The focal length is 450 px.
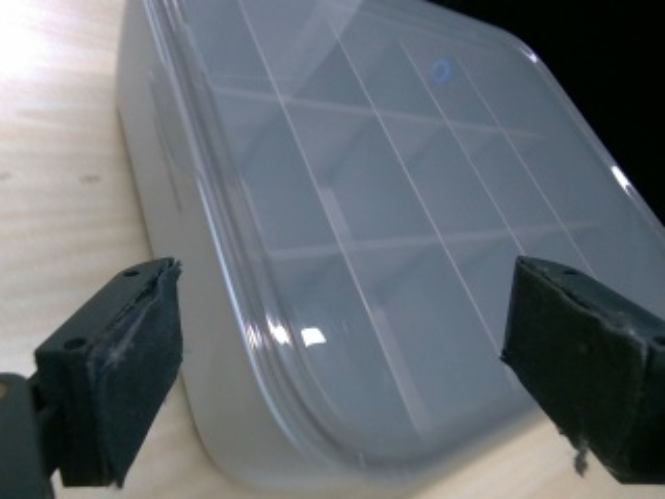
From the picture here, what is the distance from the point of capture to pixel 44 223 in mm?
180

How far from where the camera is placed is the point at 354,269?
0.176 m

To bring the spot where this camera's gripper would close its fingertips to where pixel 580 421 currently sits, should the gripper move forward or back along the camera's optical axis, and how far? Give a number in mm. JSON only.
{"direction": "back", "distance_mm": 36}

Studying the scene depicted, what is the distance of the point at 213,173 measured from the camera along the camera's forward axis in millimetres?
137

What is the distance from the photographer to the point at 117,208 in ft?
0.656

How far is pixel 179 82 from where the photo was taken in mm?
149

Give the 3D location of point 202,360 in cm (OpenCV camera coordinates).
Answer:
(-4.3, 3.7, 14.7)

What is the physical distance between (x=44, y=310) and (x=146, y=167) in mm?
69

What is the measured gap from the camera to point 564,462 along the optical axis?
27.4 centimetres

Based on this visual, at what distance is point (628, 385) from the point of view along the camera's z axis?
0.067m

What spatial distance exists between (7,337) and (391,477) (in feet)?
0.454

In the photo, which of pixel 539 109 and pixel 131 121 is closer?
pixel 131 121

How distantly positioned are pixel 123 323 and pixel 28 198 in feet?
0.488

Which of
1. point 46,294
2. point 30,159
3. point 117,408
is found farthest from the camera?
point 30,159

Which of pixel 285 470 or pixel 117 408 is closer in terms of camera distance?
pixel 117 408

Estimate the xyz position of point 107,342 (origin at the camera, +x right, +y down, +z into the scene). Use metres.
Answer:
(-0.034, 0.014, 0.065)

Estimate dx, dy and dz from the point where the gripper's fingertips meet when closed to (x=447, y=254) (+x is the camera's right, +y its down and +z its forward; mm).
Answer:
(49, -5, 96)

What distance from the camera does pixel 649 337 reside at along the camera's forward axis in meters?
0.066

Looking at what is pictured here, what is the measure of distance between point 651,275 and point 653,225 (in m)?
0.045

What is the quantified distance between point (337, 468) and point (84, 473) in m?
0.068

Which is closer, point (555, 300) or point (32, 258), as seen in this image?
point (555, 300)

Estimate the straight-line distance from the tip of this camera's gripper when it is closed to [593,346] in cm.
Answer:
5.6

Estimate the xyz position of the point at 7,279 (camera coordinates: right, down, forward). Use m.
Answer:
(-0.122, 0.011, 0.162)

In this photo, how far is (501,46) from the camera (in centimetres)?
35.3

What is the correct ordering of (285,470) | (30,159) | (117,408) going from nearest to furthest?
(117,408) < (285,470) < (30,159)

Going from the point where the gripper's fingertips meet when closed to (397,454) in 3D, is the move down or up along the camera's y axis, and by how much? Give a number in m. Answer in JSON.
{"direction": "down", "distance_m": 0.050}

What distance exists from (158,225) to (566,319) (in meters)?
0.148
